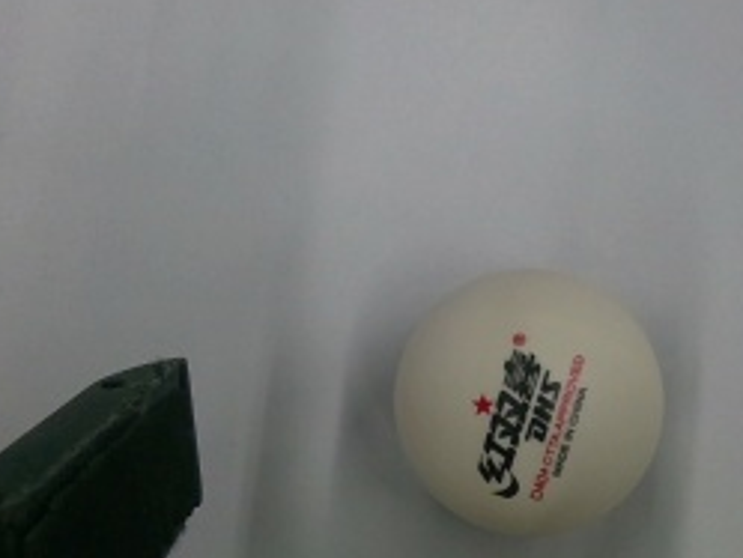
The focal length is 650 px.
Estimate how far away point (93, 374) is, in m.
0.13
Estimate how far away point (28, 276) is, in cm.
12.7
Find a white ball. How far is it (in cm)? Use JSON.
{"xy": [526, 395], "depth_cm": 8.5}
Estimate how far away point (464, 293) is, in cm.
9.7
